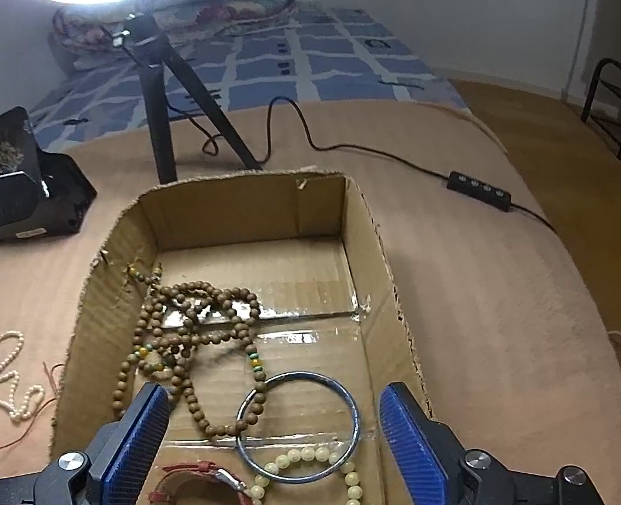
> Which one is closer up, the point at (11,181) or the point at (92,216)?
Going with the point at (11,181).
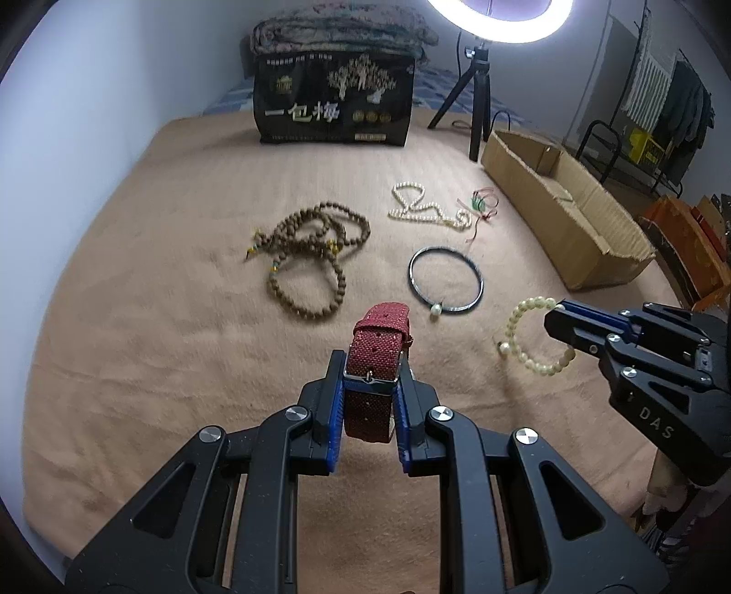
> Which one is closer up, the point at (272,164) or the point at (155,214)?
Going with the point at (155,214).
